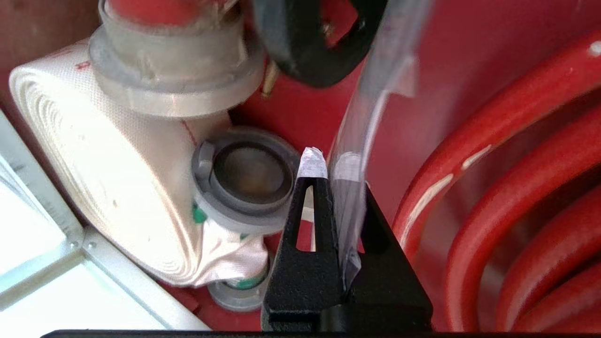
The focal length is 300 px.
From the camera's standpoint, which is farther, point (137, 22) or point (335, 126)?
point (335, 126)

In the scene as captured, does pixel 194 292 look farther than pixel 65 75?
Yes

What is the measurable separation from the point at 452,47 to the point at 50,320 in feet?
1.758

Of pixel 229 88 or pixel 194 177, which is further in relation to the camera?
pixel 194 177

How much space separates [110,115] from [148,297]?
0.265 meters

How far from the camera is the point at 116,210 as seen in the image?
12.68 inches

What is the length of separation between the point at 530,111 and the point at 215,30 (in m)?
0.152

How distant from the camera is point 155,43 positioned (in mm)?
151

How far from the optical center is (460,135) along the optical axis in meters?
0.158

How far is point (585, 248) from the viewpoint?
5.23 inches

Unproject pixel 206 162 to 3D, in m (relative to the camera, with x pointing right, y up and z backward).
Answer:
(-0.074, 0.005, -0.238)

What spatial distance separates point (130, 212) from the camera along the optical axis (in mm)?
304

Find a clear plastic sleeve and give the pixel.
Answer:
(370, 94)

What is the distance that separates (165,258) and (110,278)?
0.117 m

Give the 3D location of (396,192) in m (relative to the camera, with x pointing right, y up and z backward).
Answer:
(0.080, -0.019, -0.257)

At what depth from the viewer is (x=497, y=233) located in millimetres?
162

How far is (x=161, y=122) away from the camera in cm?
23.2

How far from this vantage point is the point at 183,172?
0.245 m
